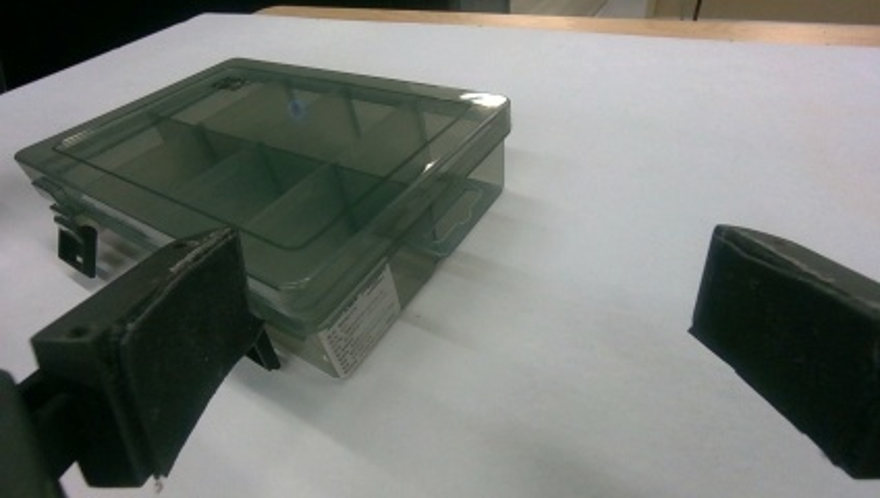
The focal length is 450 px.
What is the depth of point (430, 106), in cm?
21.9
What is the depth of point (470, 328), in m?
0.171
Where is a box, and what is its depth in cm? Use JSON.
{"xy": [343, 162], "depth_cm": 18.7}
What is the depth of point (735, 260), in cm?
7.6
